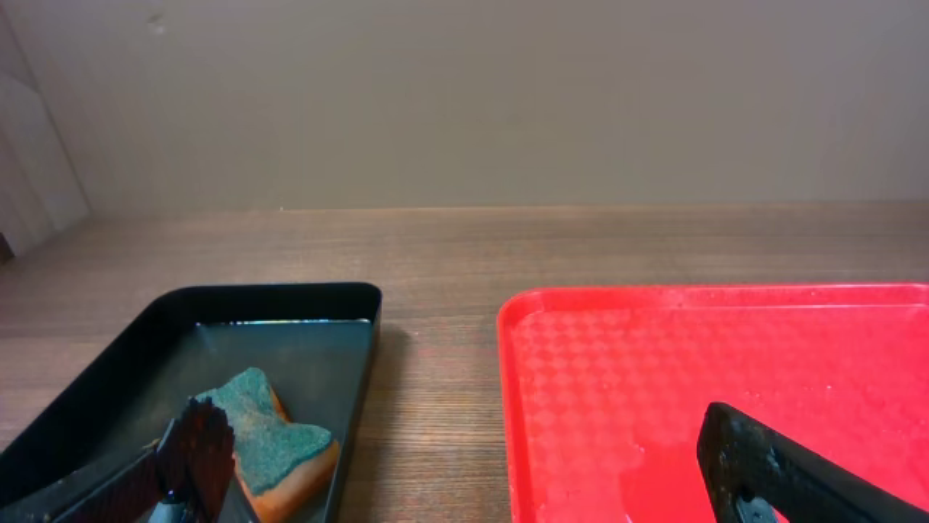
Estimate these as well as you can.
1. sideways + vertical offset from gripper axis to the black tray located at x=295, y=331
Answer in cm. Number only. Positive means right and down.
[-14.0, 15.0]
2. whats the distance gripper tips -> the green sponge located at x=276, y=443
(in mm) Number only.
201
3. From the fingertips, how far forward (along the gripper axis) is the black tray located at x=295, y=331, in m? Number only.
0.253
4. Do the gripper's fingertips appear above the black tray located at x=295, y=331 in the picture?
no
